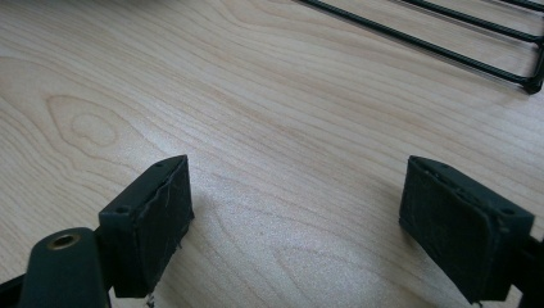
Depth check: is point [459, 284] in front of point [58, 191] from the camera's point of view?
Yes

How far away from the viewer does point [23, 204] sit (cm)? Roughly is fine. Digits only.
10

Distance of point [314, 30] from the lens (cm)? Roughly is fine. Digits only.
15

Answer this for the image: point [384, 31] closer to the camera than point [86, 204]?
No

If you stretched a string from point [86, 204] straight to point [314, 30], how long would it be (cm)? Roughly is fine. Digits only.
14

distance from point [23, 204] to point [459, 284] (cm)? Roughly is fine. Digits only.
14

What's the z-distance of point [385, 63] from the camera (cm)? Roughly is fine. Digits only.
14

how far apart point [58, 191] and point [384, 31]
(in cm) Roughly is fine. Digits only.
17

